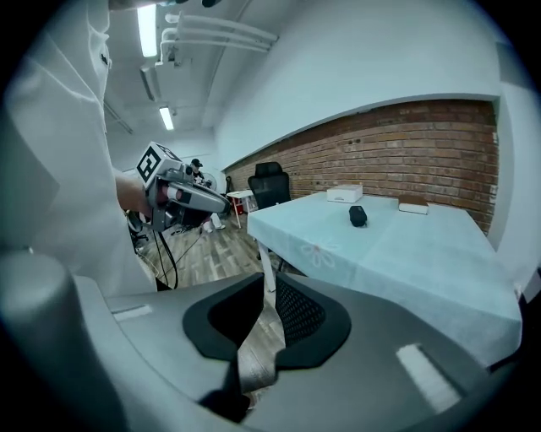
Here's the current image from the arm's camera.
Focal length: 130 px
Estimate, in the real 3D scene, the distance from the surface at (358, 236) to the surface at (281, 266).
99.5 cm
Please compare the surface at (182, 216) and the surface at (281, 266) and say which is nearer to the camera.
the surface at (182, 216)
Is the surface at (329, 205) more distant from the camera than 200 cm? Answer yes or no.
no
